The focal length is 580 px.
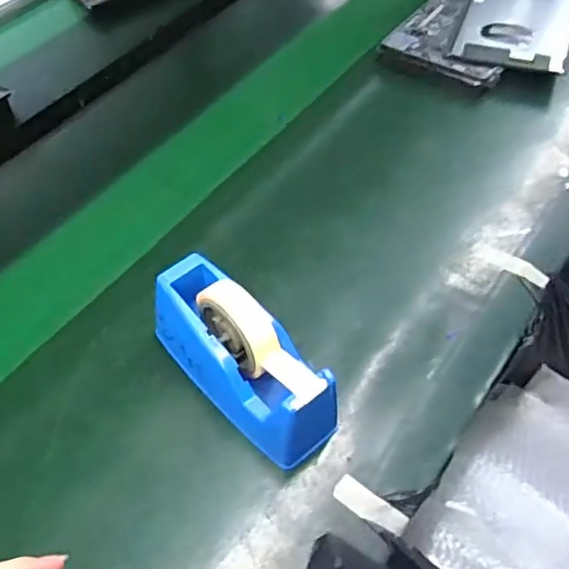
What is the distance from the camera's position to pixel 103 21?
1.030m

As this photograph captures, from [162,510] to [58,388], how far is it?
0.170 m

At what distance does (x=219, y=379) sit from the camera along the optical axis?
515 mm

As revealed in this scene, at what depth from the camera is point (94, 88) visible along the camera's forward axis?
909 mm

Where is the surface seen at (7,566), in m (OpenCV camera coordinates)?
(-0.129, 0.132, 0.248)

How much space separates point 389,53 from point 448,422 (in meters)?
0.588

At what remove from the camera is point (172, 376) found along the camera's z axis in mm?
574

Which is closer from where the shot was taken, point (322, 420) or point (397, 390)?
point (322, 420)

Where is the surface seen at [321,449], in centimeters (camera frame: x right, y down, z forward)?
(3.2, 15.3, 52.8)

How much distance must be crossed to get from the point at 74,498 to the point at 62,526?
1.02 inches

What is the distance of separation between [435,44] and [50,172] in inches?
24.25

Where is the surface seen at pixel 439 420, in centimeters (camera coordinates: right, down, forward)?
(14.1, 12.8, 55.0)

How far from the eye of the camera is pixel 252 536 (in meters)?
0.478

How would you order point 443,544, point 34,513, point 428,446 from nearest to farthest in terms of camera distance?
point 34,513
point 428,446
point 443,544

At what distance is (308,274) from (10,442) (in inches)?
14.27

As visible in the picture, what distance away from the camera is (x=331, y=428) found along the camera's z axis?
1.713 ft

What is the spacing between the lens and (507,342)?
0.606 m

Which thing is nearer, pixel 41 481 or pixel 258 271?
pixel 41 481

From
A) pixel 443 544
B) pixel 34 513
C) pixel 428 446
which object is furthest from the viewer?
pixel 443 544

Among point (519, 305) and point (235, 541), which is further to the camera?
point (519, 305)

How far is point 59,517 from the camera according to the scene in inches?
18.45

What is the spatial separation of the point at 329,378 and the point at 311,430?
0.160ft

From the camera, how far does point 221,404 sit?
538mm
